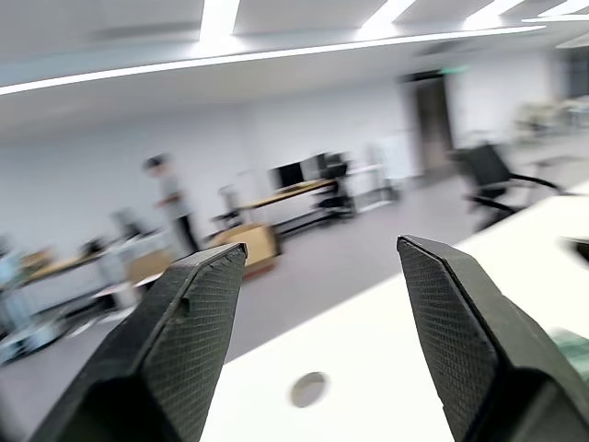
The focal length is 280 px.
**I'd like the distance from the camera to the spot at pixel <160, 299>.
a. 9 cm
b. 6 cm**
b. 6 cm

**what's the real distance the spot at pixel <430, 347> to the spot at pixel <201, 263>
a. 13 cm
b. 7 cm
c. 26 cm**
b. 7 cm

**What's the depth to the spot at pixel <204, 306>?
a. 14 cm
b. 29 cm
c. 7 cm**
c. 7 cm

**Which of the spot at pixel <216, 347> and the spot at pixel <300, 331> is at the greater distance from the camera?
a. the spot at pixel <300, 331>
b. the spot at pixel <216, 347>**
a. the spot at pixel <300, 331>

